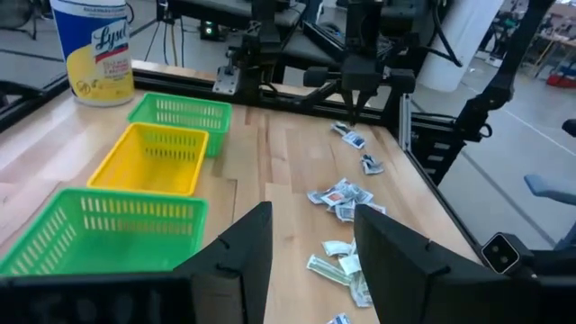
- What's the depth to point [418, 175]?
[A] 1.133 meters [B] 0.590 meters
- B
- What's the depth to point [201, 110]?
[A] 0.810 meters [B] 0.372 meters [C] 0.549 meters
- C
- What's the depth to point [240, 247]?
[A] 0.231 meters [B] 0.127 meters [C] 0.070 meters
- C
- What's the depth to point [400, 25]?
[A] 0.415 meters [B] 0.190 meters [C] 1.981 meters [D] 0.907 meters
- A
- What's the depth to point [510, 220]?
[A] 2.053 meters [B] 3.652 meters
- A
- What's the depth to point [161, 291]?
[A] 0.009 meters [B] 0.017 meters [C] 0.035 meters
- C
